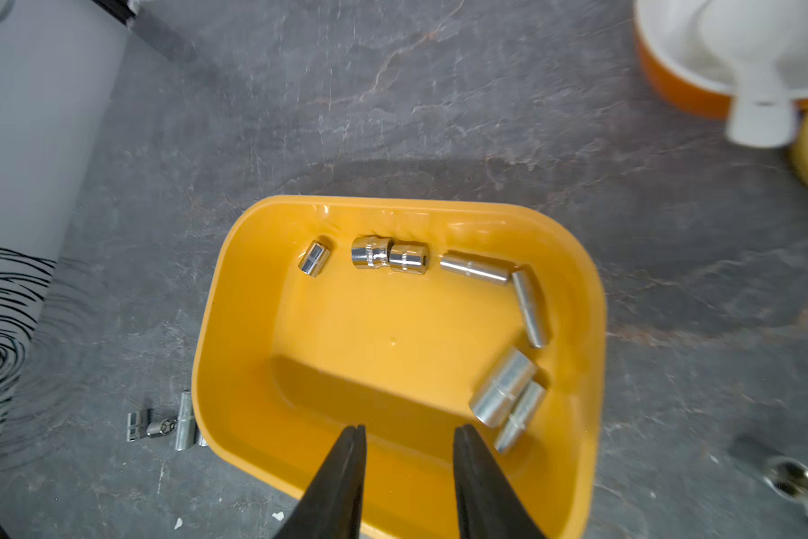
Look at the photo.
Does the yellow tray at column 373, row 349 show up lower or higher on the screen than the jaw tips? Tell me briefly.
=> The yellow tray at column 373, row 349 is higher in the image.
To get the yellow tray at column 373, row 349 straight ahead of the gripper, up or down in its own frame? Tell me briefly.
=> Move down.
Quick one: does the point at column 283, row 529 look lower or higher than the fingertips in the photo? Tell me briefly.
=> In the photo, the point at column 283, row 529 appears lower than the fingertips.
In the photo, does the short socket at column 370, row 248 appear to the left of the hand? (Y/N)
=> Y
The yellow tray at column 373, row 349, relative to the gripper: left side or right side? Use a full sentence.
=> Relative to the gripper, the yellow tray at column 373, row 349 is on the left.
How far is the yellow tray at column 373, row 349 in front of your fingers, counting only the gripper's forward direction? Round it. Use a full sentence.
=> For the fingertips to be even with the yellow tray at column 373, row 349, the arm must advance 0.12 m.
